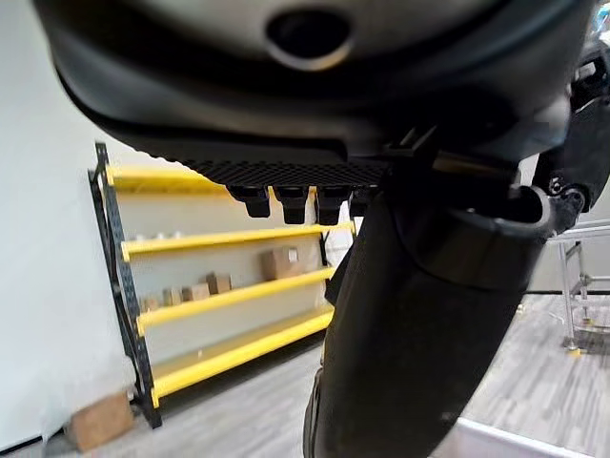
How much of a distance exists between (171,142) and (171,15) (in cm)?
2.6

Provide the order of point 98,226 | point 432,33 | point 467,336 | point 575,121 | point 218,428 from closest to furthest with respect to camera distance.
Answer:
point 432,33
point 467,336
point 575,121
point 218,428
point 98,226

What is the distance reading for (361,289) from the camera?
6.9 cm

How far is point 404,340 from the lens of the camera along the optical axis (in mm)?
68

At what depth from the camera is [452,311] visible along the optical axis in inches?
2.54

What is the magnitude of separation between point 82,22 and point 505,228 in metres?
0.079

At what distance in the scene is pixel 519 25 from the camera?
42 millimetres

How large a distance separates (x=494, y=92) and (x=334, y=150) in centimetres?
3.0

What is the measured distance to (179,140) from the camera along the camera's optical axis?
63mm

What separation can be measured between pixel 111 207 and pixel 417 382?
184.2 cm

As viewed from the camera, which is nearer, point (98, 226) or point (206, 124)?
point (206, 124)

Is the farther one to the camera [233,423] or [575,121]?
[233,423]

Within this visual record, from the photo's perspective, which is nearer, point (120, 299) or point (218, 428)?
point (218, 428)

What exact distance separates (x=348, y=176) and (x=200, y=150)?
3.6 centimetres

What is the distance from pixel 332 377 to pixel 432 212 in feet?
0.179

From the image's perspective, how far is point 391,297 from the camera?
0.065 m

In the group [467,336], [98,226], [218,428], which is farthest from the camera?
[98,226]

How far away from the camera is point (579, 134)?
0.237 metres

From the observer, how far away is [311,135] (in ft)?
0.194

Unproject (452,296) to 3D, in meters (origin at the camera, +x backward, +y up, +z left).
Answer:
(-0.063, -0.012, -0.029)

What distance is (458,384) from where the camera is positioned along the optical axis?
0.238 feet

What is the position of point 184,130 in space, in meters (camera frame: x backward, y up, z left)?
(-0.061, 0.023, 0.028)

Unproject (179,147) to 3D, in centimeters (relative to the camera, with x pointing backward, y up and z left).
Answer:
(-6.5, 2.1, 3.1)
